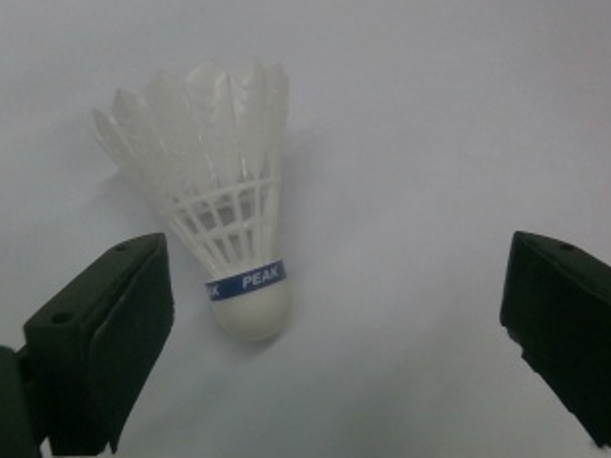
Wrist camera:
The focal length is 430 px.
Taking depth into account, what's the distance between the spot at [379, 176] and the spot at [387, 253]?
3.4 cm

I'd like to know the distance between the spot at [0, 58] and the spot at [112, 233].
8.4 cm

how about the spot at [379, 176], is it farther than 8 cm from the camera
yes

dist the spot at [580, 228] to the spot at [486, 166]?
5.1 cm

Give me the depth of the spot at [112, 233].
15.1 cm

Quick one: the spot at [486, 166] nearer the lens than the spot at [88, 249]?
no

